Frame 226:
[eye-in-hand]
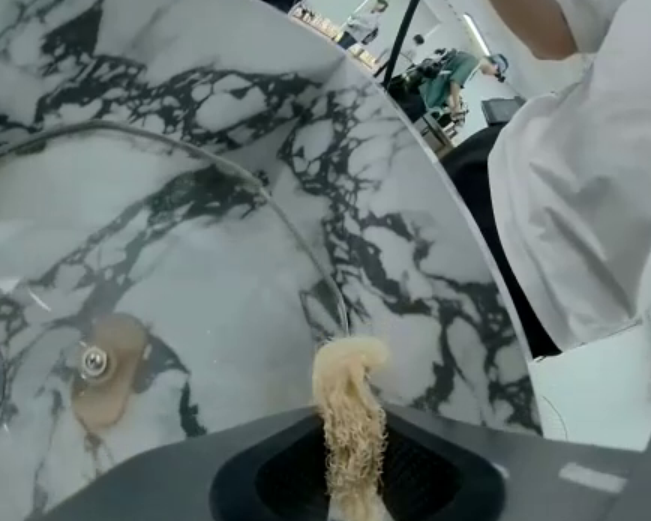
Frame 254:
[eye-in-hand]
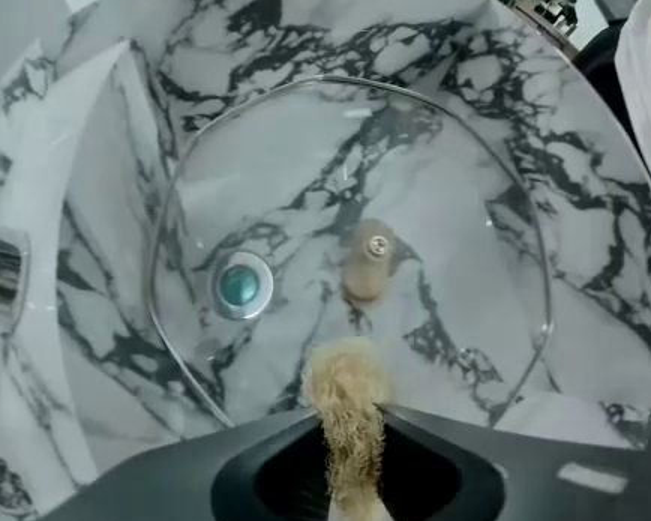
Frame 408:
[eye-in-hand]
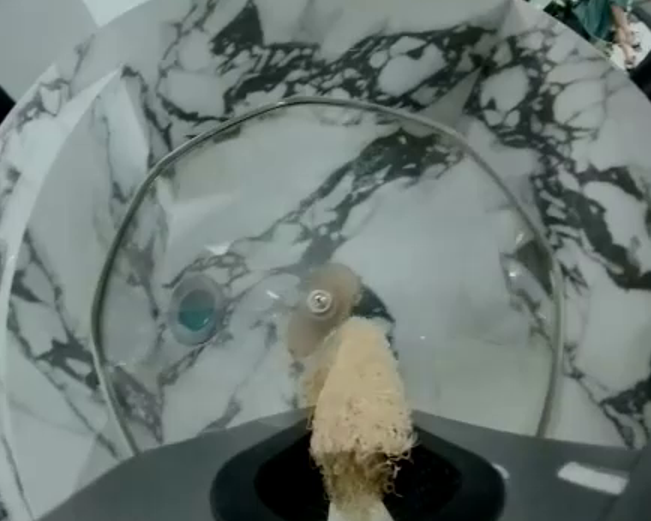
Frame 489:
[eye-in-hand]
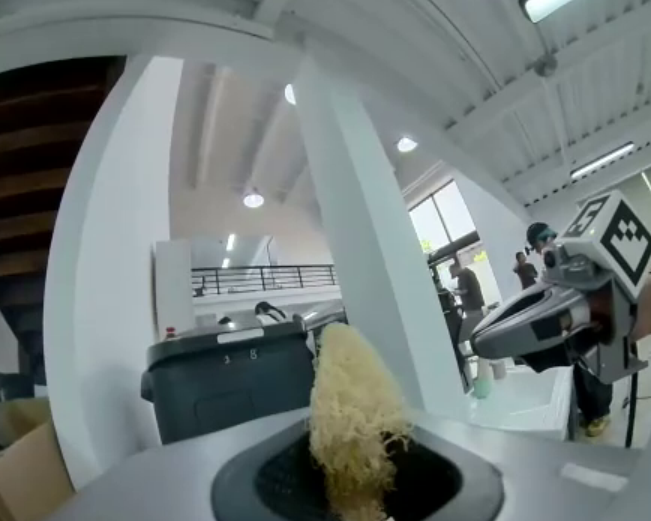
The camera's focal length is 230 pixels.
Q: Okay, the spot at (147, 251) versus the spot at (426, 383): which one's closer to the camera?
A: spot at (426, 383)
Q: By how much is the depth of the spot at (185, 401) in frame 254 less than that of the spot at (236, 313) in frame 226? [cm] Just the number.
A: 6.4
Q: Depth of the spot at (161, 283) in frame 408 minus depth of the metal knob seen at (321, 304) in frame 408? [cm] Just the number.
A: 5.7
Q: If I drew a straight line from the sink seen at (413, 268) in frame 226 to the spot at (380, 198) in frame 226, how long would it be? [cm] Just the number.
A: 5.2
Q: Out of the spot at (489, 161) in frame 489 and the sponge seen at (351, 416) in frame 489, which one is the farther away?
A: spot at (489, 161) in frame 489
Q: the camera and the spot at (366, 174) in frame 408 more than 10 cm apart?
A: Yes.
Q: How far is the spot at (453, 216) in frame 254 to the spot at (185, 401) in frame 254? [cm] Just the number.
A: 28.0
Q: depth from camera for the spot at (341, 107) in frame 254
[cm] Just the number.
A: 25.1
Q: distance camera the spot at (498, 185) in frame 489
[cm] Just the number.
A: 264.0
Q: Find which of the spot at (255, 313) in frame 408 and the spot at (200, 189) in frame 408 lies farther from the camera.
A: spot at (200, 189) in frame 408
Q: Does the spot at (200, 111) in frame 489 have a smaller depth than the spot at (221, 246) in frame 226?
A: No.
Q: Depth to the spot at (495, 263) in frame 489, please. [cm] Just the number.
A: 423.0
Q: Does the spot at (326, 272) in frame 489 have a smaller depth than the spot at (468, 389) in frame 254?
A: No.
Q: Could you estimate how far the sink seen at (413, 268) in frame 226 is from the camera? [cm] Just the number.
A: 12.6
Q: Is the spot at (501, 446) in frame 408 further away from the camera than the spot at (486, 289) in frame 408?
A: No.
